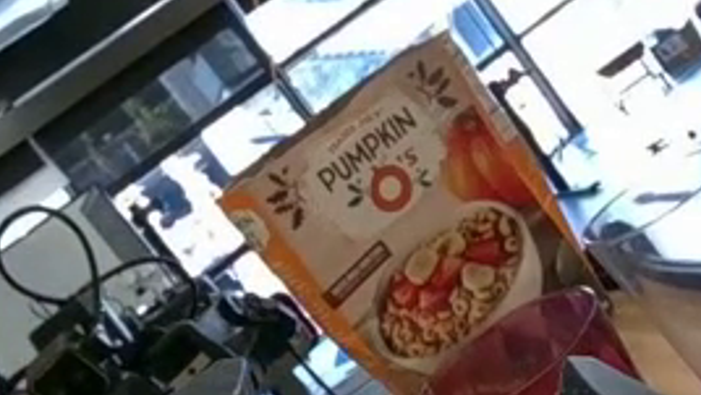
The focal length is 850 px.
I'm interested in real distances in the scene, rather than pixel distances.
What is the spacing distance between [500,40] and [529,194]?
390.6cm

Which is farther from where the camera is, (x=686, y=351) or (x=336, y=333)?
(x=336, y=333)

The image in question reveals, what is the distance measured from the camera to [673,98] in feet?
13.833

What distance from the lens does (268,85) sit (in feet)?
14.702

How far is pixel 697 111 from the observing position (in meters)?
4.197

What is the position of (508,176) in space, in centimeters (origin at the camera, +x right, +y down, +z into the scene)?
(13.9, -1.7, 75.4)

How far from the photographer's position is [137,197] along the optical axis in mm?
4354

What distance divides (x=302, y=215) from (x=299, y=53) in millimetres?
3872

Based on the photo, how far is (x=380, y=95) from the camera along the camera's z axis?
0.723 metres

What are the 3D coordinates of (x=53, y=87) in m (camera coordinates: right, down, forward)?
(-1.486, -0.545, 4.310)

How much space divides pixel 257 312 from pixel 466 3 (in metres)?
3.811

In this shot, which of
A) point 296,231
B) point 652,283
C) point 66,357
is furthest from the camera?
point 296,231

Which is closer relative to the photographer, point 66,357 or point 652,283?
point 652,283

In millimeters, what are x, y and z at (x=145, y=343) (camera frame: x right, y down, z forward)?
(-165, 118, 679)

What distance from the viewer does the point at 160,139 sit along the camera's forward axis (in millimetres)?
4400

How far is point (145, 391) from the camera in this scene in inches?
22.72

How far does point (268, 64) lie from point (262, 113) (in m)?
0.255

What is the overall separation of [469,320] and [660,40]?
392.4cm

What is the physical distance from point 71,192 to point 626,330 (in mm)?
4002

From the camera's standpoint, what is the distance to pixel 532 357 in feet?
1.206

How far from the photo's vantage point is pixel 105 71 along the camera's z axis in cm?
435.4

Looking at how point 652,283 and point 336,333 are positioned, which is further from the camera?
point 336,333

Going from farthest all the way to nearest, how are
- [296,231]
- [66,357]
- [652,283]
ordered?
[296,231]
[66,357]
[652,283]
